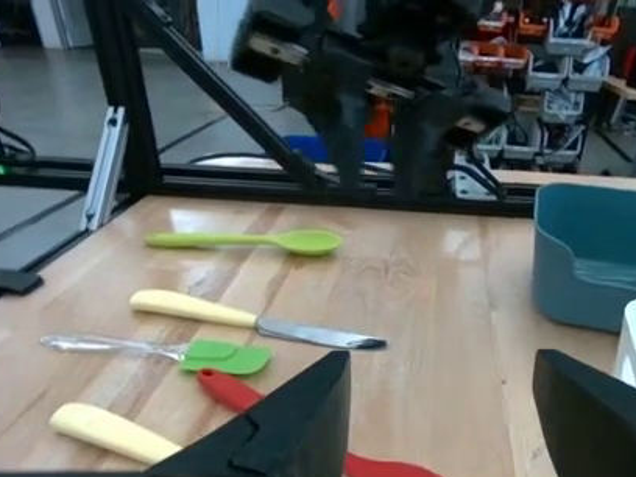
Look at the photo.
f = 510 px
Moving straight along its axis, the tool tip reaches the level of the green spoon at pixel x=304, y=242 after 39 cm.
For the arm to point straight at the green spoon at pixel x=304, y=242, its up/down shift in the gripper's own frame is 9 cm down.
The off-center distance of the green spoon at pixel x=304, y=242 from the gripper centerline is 10 cm to the left.
